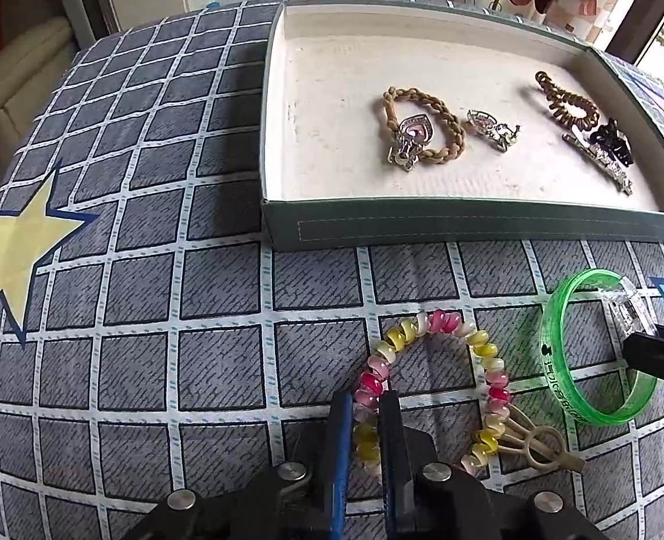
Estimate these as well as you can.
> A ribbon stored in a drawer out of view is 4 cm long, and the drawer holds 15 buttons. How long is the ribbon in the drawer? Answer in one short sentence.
The ribbon is 4 cm long.
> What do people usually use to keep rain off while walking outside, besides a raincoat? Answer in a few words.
An umbrella.
> Which is the more distant of pixel (224,478) and the green tray at (479,230)?
I'd go with the green tray at (479,230).
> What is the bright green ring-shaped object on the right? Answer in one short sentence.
It looks like a green plastic wristband or bracelet with dark printing on it.
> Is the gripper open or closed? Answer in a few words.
Nearly closed, with a small gap.
> what depth is the beige clip at (537,445) at
No need to be exact.
Looks like 12 cm.
> I want the depth gap: how far behind pixel (519,418) is pixel (81,186)? No need to be exact.
by 6 cm
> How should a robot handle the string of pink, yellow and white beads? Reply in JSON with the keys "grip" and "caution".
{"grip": "pinch one side of the bead loop gently", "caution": "lift slowly so it doesn't snag on the things beside it"}
